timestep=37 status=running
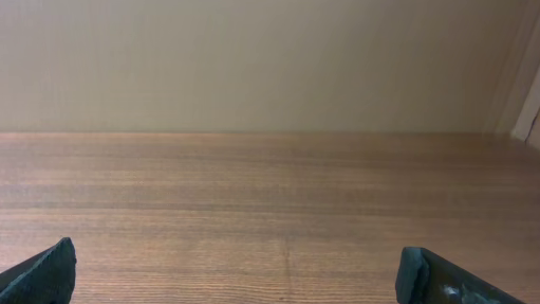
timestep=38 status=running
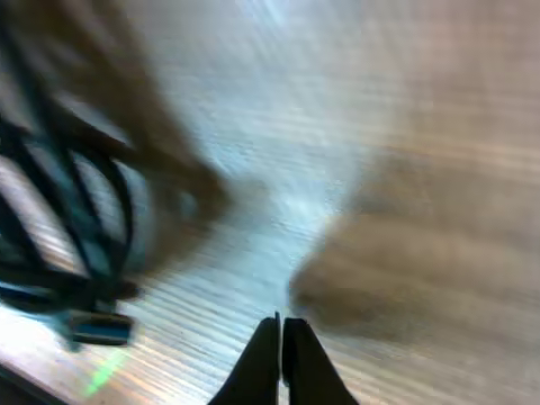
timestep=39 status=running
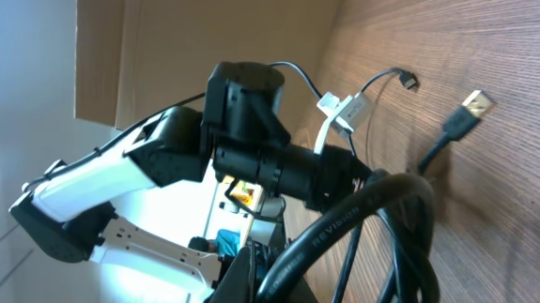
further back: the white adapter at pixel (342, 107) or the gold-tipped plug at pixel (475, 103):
The white adapter.
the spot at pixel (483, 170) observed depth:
23.4 centimeters.
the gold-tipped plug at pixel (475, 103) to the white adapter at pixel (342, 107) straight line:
11.5 centimeters.
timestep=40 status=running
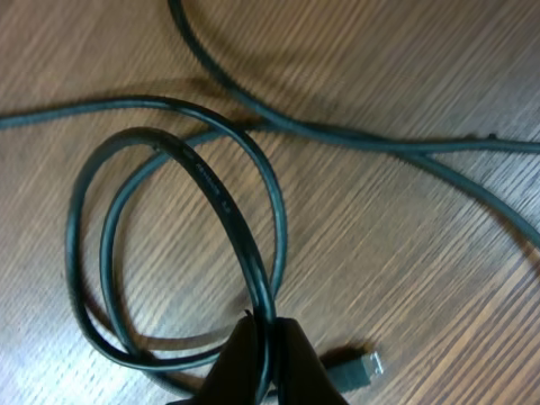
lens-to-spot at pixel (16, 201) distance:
17.4 centimeters.
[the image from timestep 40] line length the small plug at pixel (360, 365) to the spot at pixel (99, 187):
14.9 centimeters.
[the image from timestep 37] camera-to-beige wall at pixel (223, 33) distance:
54.9 centimeters.
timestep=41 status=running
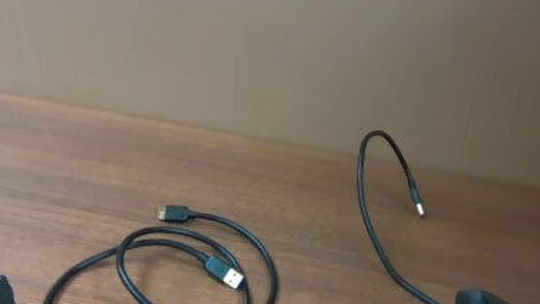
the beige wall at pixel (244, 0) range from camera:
56.3 centimeters.
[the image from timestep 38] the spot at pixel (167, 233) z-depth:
10.8 centimeters.
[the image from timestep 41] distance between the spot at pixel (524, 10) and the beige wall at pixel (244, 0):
33.7 centimeters.
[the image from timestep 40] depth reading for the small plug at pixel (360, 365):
17.1 centimeters.
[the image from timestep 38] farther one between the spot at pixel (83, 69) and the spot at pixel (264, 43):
The spot at pixel (83, 69).
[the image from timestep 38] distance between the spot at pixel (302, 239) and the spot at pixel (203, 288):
4.6 centimeters.
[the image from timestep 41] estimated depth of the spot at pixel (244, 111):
62.7 centimeters.
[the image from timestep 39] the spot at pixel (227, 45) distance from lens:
90.1 centimeters.
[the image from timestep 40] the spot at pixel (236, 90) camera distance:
16.2 centimeters.
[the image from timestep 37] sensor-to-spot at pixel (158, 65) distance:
56.3 centimeters.
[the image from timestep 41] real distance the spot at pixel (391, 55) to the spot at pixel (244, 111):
20.3 centimeters.
